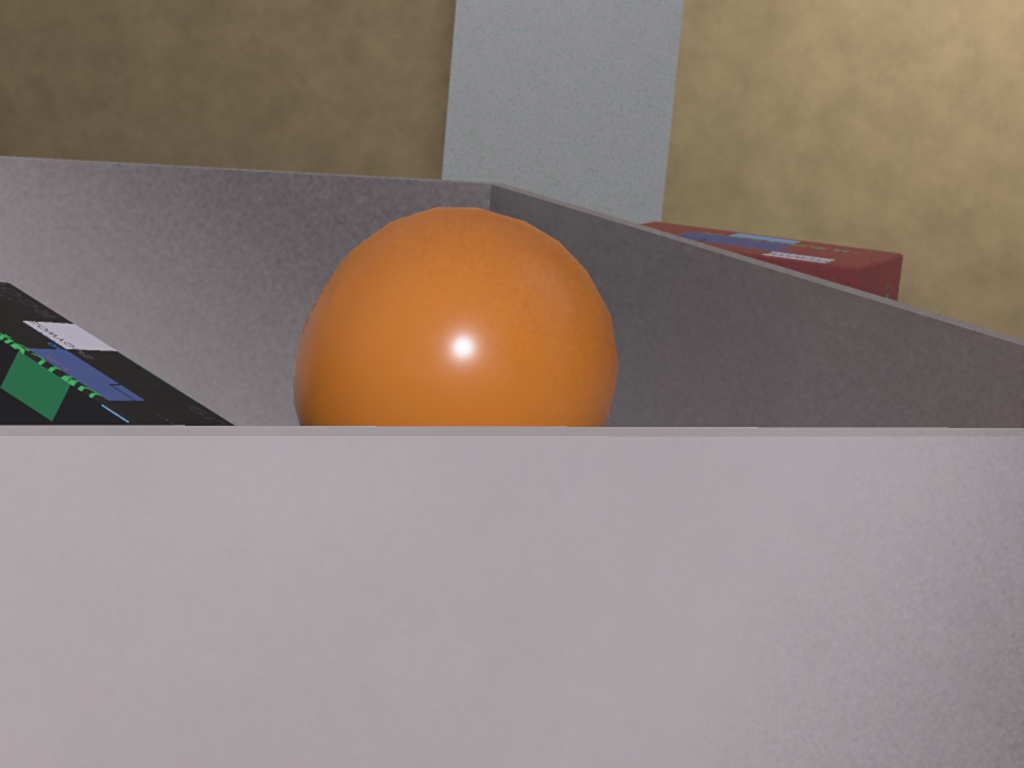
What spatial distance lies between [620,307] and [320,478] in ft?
1.05

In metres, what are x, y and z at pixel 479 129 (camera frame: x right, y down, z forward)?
(-0.038, -0.300, 2.352)

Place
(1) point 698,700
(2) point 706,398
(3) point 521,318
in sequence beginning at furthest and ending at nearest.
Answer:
(2) point 706,398
(3) point 521,318
(1) point 698,700

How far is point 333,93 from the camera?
3.50 meters

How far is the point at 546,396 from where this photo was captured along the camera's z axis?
1.448 ft

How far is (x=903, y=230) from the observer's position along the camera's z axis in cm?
334.0

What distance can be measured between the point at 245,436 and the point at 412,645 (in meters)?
0.04

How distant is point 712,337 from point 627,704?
0.25 meters

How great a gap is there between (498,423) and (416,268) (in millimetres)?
39

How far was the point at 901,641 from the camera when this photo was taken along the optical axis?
0.31 metres

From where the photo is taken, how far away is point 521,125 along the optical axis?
2352 mm

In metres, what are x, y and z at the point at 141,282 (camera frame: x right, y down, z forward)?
(-0.117, -0.032, 0.632)

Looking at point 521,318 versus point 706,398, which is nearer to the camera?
point 521,318

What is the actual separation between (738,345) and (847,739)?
0.22m

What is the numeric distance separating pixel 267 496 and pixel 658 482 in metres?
0.06

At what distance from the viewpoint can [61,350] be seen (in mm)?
465

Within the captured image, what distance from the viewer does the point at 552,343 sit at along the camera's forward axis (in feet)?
1.45

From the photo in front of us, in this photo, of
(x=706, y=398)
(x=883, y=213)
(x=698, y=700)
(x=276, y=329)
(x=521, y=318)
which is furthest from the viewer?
(x=883, y=213)

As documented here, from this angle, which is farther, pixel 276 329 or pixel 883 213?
pixel 883 213

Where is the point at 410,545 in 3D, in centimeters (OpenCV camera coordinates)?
(-1.4, 2.2, 27.3)

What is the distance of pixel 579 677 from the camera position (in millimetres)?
287

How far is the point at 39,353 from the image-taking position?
0.45m
